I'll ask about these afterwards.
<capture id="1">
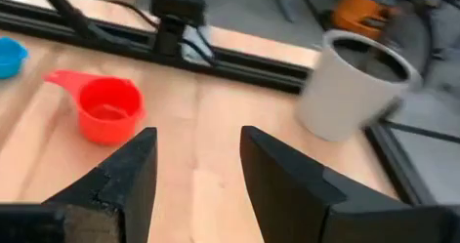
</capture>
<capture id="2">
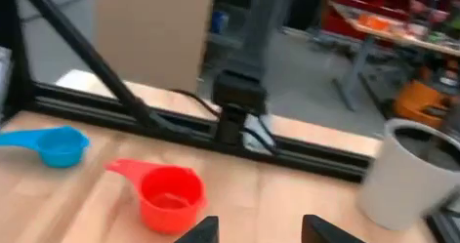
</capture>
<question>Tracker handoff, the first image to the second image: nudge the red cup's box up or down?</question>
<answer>Down.</answer>
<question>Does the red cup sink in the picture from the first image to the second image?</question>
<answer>Yes.</answer>
